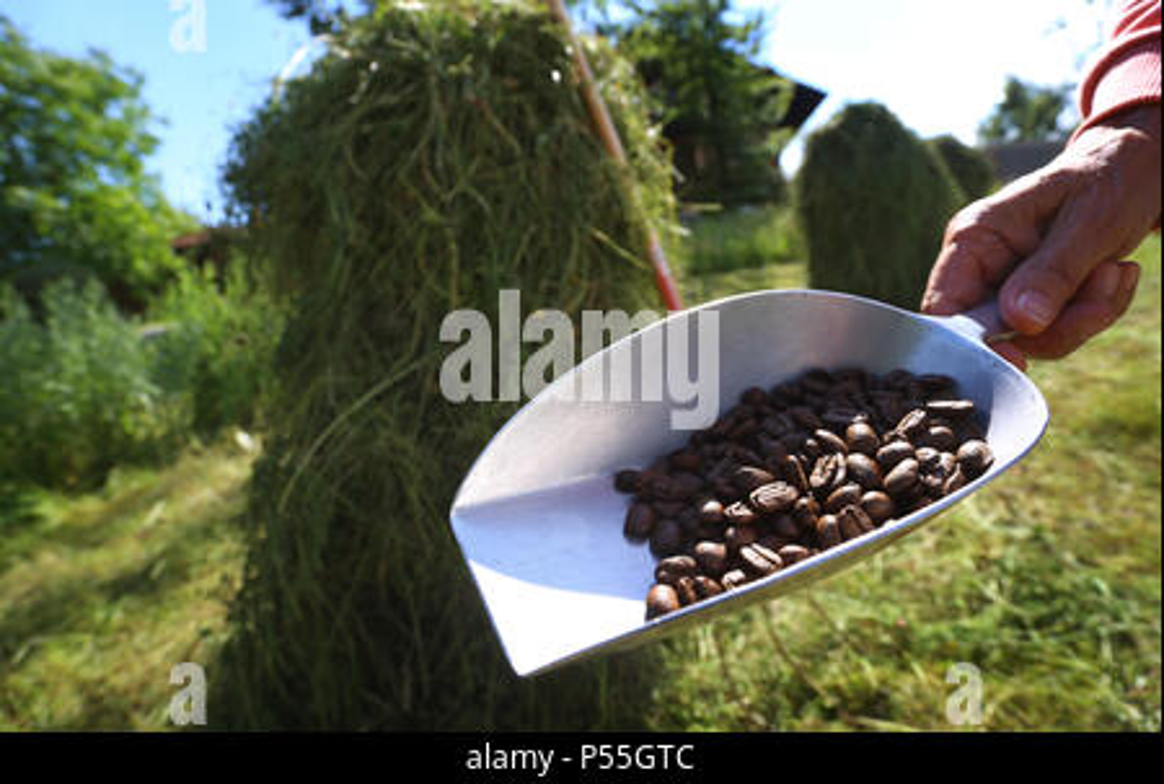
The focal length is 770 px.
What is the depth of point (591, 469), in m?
0.247
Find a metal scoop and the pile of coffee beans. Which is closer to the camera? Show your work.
Metal scoop: pixel (580, 451), depth ~ 24.3 cm
Pile of coffee beans: pixel (797, 477), depth ~ 22.1 cm
Depths: 22.1 < 24.3
Answer: pile of coffee beans
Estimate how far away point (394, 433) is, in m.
0.320
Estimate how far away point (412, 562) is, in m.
0.346
